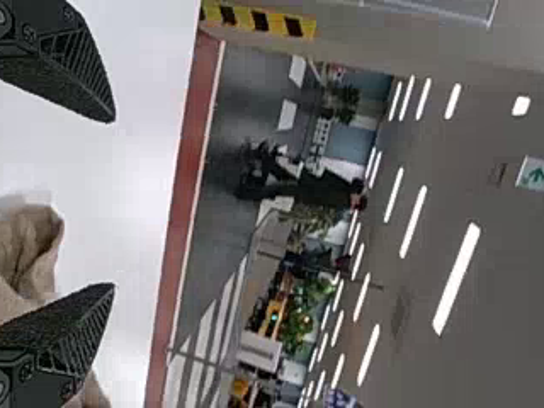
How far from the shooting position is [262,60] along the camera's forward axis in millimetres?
4390

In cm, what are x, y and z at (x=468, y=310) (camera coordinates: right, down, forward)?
(189.6, 102.8, 363.1)

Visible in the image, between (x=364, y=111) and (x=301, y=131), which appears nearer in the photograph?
(x=301, y=131)

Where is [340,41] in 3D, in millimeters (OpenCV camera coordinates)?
(364, -863, 1963)

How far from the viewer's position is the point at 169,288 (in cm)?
317.1

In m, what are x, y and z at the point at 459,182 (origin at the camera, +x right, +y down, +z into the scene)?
(2.381, -0.271, 4.765)

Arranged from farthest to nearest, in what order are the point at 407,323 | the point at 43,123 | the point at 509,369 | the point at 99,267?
the point at 407,323
the point at 509,369
the point at 99,267
the point at 43,123

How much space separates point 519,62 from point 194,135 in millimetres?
2091

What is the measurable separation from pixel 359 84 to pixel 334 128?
6.115 feet

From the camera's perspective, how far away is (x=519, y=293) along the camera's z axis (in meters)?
2.896

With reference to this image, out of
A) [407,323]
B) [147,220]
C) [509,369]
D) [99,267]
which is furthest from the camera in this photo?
[407,323]

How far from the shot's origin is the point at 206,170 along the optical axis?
3.382 m

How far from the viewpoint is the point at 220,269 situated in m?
4.944

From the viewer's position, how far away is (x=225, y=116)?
3511mm

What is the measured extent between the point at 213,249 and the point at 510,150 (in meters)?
3.229

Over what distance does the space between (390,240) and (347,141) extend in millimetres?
7527

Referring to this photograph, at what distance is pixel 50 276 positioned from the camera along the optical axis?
0.371 metres

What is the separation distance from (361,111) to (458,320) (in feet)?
37.906

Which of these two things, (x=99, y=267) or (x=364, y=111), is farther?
(x=364, y=111)

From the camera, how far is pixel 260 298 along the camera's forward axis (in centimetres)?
1001.0

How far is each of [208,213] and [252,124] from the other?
4.905 ft

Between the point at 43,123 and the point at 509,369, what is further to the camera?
the point at 509,369

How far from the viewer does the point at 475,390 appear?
3.142 meters
